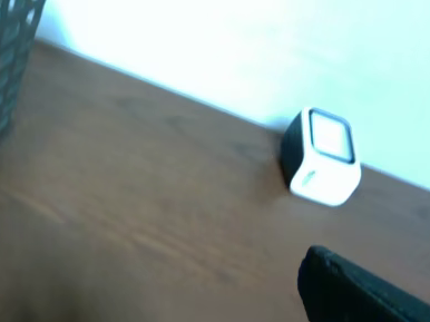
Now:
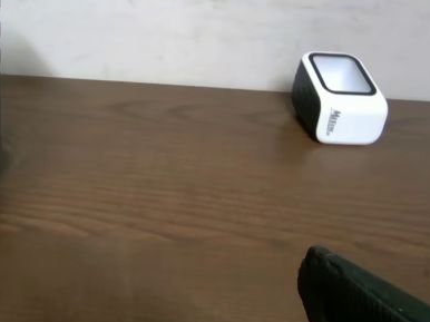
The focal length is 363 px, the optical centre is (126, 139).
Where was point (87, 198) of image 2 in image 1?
[73, 187]
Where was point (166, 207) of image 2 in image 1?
[140, 216]
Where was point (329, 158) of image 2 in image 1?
[294, 209]
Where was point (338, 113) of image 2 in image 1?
[315, 172]
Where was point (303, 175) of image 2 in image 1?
[267, 219]
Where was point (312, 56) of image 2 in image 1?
[312, 111]
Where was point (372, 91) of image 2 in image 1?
[352, 161]
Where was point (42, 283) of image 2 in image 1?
[17, 257]
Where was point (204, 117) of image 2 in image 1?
[198, 136]
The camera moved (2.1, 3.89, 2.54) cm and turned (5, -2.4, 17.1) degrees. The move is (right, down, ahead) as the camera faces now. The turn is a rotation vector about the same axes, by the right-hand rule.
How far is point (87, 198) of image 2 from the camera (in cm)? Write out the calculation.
Match in image 1: (73, 187)
Lens distortion: small
Corrected for the turn = (73, 187) rotated by (-5, 2.4, -17.1) degrees = (109, 230)
Disparity in y = 230 - 198 = 32 px
Pixels from centre = 230 - 139 = 91 px
Depth = (focal length × move down - pixels from centre × move ahead) / disparity = (363 × 3.89 - 91 × 2.54) / 32 = (1412.07 - 231.14) / 32 = 1180.93 / 32 = 36.9 cm
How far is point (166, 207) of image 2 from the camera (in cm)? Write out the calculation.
Match in image 1: (140, 216)
Lens distortion: small
Corrected for the turn = (140, 216) rotated by (-5, 2.4, -17.1) degrees = (183, 240)
Disparity in y = 240 - 207 = 33 px
Pixels from centre = 240 - 139 = 101 px
Depth = (focal length × move down - pixels from centre × move ahead) / disparity = (363 × 3.89 - 101 × 2.54) / 33 = (1412.07 - 256.54) / 33 = 1155.53 / 33 = 35.0 cm
